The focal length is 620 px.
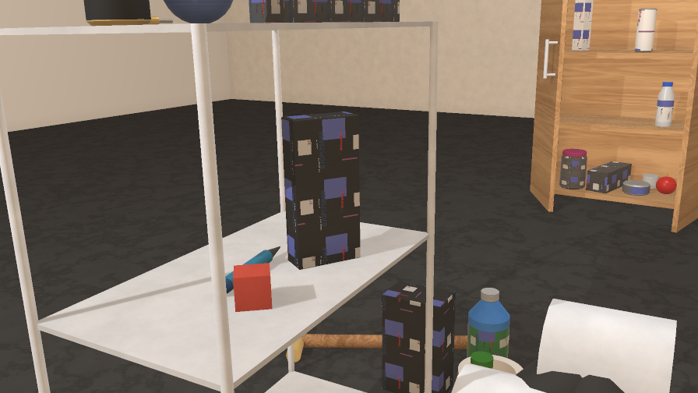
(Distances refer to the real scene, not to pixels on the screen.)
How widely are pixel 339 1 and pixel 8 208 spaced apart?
0.394 metres

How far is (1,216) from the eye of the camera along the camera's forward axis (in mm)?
2042

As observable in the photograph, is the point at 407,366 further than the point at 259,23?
Yes

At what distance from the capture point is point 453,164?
2.664m

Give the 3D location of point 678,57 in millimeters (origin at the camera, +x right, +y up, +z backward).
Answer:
(994, 420, -1879)

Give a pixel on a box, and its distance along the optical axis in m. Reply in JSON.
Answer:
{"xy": [412, 338], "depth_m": 0.976}

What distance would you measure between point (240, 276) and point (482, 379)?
0.871 feet

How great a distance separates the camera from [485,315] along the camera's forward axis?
1038 millimetres

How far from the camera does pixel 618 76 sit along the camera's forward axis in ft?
7.228

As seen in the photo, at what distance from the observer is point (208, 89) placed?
0.445m

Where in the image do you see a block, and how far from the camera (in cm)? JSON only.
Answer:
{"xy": [252, 287], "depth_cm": 64.5}

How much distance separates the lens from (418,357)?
978mm

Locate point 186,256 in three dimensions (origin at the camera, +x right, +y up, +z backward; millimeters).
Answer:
(-212, -78, -812)

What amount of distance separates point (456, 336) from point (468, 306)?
0.627 feet

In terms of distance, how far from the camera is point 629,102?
2203 mm

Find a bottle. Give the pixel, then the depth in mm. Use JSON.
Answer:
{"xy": [488, 325], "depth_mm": 1032}

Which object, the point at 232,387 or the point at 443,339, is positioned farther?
the point at 443,339

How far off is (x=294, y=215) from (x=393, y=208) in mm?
1315

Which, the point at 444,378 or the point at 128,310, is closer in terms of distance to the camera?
the point at 128,310

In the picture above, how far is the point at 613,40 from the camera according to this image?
2186 mm
